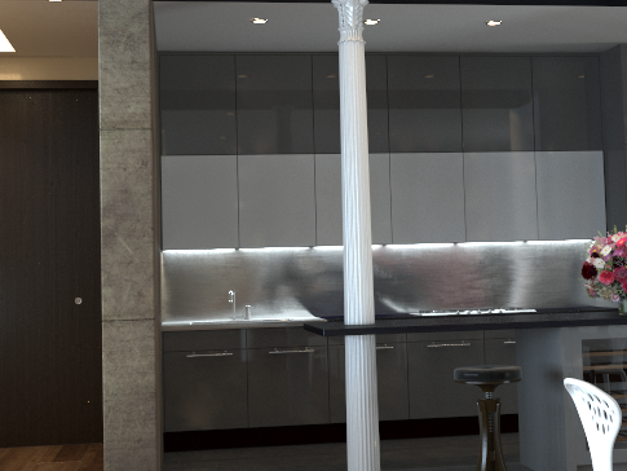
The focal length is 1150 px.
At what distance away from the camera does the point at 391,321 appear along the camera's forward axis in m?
6.98

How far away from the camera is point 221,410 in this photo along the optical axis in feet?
27.5

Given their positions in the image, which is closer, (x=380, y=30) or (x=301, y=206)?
(x=380, y=30)

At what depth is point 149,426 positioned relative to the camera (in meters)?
6.09

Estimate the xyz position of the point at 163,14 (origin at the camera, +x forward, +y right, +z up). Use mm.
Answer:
(7675, -998, 1473)

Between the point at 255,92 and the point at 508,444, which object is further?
the point at 255,92

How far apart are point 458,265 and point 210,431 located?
8.18 ft

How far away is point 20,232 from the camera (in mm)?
9009

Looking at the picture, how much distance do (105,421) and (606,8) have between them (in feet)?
14.1

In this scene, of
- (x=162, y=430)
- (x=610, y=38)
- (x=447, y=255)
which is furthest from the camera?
(x=447, y=255)

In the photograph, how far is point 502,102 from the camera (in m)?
9.16

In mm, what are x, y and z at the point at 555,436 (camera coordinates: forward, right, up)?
(6587, 1395, -1159)

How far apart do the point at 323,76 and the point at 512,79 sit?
1542 mm

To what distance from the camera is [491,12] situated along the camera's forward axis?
7772 millimetres

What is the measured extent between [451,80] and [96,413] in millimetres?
3818

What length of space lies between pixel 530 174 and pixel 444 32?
149cm

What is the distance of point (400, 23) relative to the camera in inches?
318

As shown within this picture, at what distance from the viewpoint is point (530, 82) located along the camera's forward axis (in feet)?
30.2

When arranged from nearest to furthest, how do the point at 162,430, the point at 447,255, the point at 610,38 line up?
1. the point at 162,430
2. the point at 610,38
3. the point at 447,255

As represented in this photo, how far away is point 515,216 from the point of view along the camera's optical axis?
914 cm

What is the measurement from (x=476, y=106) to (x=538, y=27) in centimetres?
103

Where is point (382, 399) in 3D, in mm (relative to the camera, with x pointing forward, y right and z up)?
(8532, 511, -1211)

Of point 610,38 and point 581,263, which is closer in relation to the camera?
point 610,38
